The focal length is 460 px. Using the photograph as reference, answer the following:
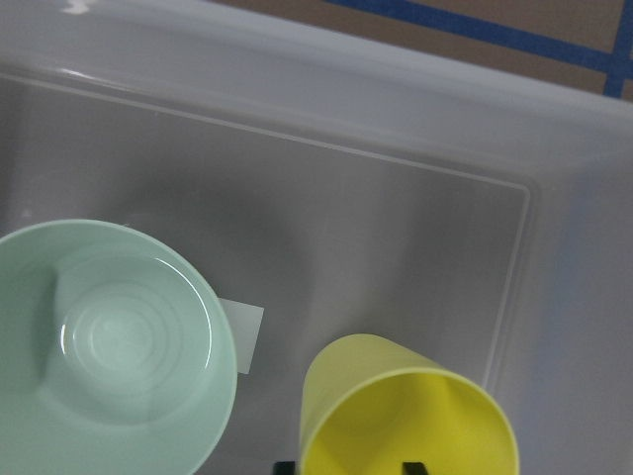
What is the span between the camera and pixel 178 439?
0.690ft

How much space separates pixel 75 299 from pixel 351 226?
0.14 meters

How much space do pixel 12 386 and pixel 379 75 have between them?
217mm

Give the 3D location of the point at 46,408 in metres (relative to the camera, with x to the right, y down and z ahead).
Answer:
(-0.130, 0.081, 0.221)

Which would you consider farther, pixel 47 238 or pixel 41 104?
pixel 41 104

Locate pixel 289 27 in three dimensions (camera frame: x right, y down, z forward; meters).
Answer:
(-0.007, -0.058, 0.124)

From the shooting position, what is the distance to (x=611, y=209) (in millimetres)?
243

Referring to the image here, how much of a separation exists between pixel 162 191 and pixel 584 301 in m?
0.23

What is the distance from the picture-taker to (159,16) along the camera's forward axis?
12.7cm

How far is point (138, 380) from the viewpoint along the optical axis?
0.750 feet

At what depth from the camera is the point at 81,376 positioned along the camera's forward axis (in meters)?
0.23

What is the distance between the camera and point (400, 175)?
0.23 meters

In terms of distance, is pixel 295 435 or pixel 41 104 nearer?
pixel 41 104

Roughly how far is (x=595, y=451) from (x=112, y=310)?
10.61 inches

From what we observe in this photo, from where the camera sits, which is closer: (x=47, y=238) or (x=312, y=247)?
(x=47, y=238)

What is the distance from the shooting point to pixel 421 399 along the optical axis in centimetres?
21.6

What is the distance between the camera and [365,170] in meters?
0.23
